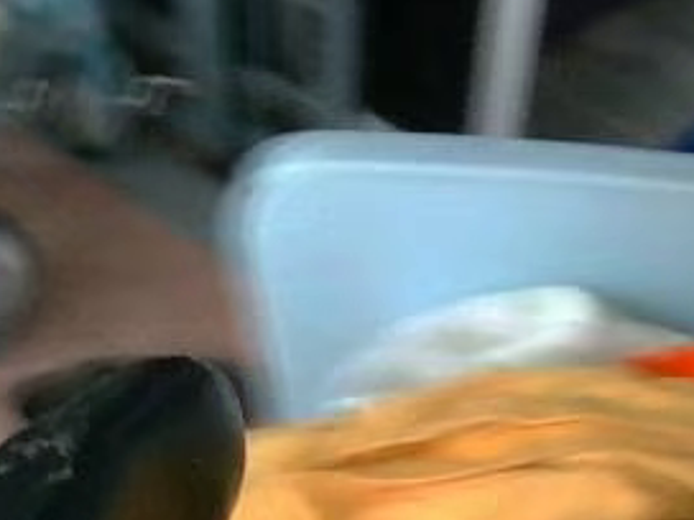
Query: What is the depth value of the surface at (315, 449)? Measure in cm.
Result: 31.3
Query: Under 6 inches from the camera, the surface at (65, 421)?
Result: Yes.
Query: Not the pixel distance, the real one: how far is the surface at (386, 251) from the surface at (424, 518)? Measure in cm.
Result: 16.6
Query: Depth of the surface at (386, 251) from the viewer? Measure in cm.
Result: 42.6
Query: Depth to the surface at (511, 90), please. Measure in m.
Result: 1.292
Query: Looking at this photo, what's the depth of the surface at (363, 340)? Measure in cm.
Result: 44.2
